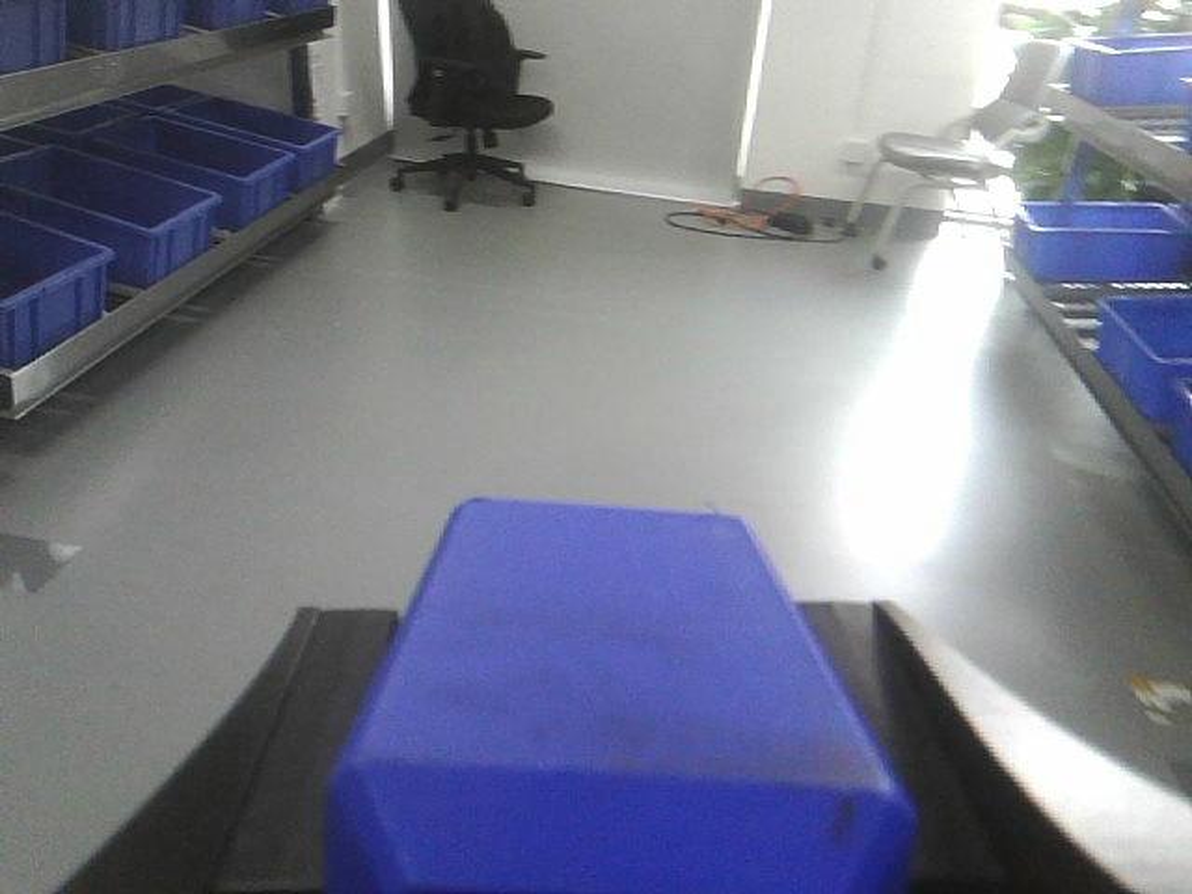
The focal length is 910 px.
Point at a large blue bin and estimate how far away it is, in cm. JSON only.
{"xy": [606, 706], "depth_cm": 7.8}
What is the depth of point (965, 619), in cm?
172.6
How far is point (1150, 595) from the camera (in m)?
1.83
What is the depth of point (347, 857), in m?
0.07
